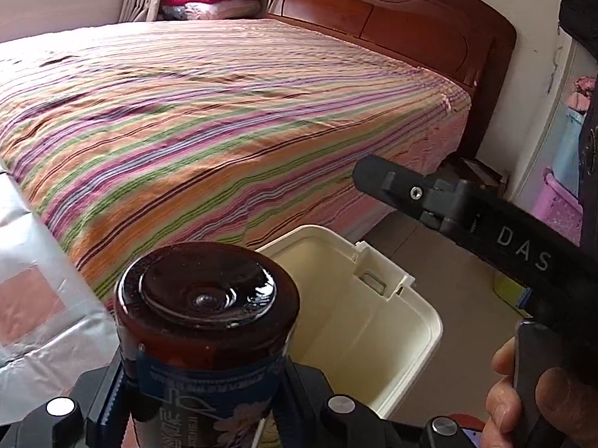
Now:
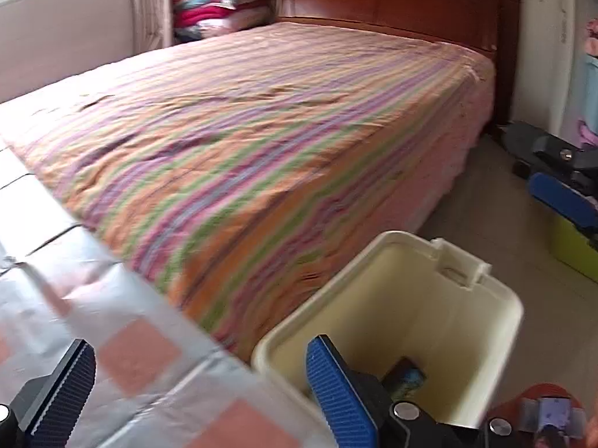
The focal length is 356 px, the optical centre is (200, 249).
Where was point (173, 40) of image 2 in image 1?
[157, 16]
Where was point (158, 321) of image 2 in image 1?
[50, 273]
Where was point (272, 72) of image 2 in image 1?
[240, 60]
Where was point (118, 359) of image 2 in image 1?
[3, 305]
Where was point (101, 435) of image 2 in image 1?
out of view
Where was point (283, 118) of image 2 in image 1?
[234, 102]
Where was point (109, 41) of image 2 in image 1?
[94, 7]
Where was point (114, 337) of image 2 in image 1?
[5, 283]
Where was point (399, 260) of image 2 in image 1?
[315, 256]
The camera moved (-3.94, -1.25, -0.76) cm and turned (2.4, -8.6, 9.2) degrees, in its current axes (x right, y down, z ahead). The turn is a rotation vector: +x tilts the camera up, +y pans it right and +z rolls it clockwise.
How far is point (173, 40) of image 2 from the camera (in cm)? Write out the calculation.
Same point in image 1: (157, 16)
Lens distortion: too large to triangulate
Depth by eye ~ 245.8 cm
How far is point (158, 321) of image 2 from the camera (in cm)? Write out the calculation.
Same point in image 1: (50, 273)
Lens distortion: too large to triangulate
Depth by eye ~ 29.0 cm
